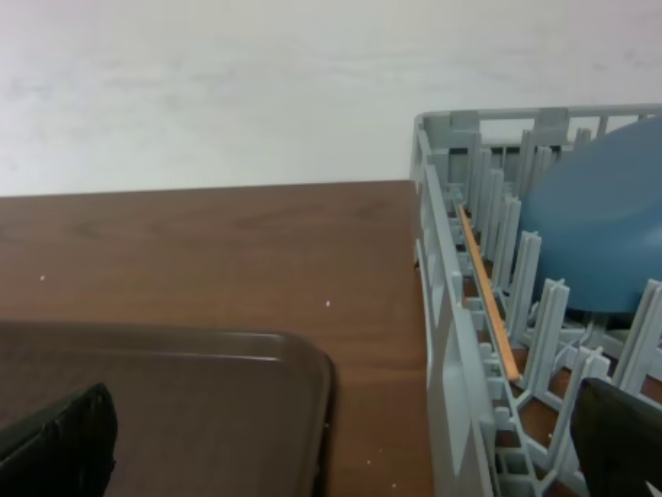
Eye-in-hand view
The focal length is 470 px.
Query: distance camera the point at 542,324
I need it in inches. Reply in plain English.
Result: Roughly 10.4 inches from the viewpoint.
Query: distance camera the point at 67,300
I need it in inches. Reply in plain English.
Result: Roughly 16.8 inches from the viewpoint.
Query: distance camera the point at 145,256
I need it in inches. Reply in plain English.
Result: Roughly 19.2 inches from the viewpoint.
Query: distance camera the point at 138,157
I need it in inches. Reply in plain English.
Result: Roughly 24.6 inches from the viewpoint.
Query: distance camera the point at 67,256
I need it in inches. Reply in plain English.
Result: Roughly 19.6 inches from the viewpoint.
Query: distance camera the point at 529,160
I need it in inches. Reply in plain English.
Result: Roughly 20.4 inches from the viewpoint.
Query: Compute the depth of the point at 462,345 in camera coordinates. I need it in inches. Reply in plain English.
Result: It's 8.2 inches away.
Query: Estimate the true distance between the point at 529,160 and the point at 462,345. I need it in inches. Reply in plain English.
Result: 14.8 inches
